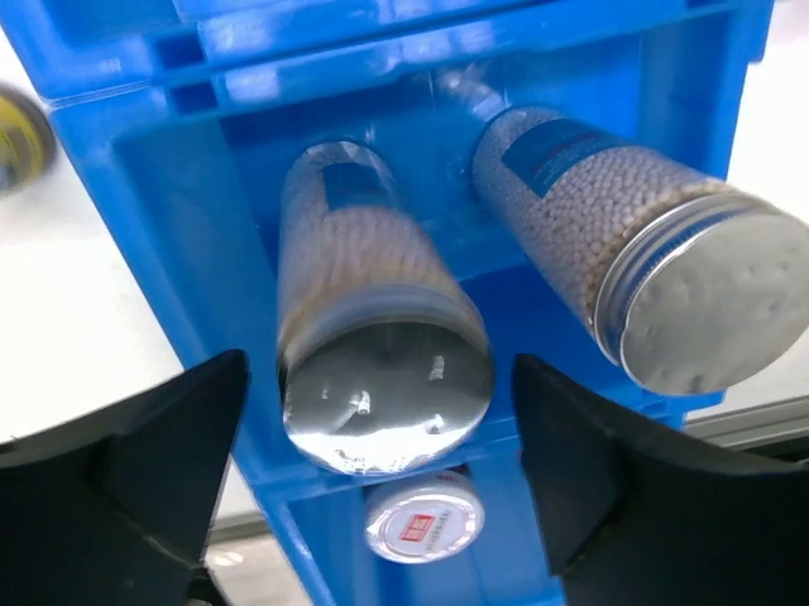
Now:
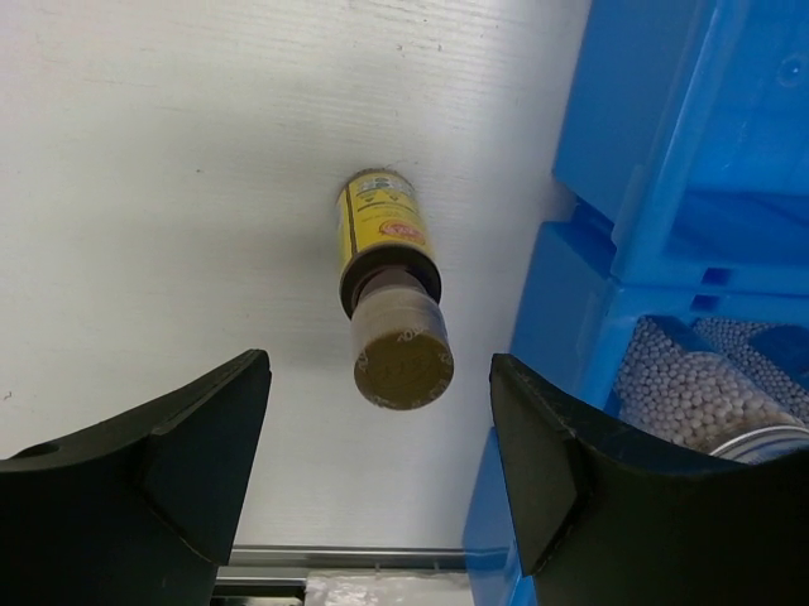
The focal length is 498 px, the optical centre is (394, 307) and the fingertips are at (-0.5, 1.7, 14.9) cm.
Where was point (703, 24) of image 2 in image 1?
out of view
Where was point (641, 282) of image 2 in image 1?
[73, 88]
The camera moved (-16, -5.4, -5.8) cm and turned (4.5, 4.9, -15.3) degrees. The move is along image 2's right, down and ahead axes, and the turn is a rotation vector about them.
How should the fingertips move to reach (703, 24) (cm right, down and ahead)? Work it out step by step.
Match in image 1: out of view, so can't triangulate
Estimated depth ≈ 14.1 cm
Right of the camera ≈ 8.9 cm
Down from the camera ≈ -8.1 cm
Offset = (right, down, depth) - fingertips = (8.9, -8.1, 14.1) - (-0.5, 1.7, 14.9) = (9.4, -9.8, -0.8) cm
Between the fingers? no
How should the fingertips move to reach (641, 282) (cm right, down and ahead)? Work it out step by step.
Match in image 1: (73, 88)
Lens distortion: small
Corrected for the turn = (73, 88) rotated by (-4.5, -4.9, 15.3) degrees = (91, 40)
Parallax in x = 91 - 641 = -550 px
Pixels from centre = 91 - 394 = -303 px
Depth = (focal length · move right - pixels from centre · move ahead) / parallax = (498 · (-16) - (-303) · (-5.8)) / (-550) = (-7968 - 1757.4) / (-550) = -9725.4 / (-550) = 17.7 cm
Right of the camera = (x - centre x) · depth / focal length = (641 - 394) · 17.7 / 498 = 8.8 cm
Down from the camera = (y - centre y) · depth / focal length = (282 - 307) · 17.7 / 498 = -0.9 cm
Offset = (right, down, depth) - fingertips = (8.8, -0.9, 17.7) - (-0.5, 1.7, 14.9) = (9.3, -2.6, 2.8) cm
Between the fingers? no
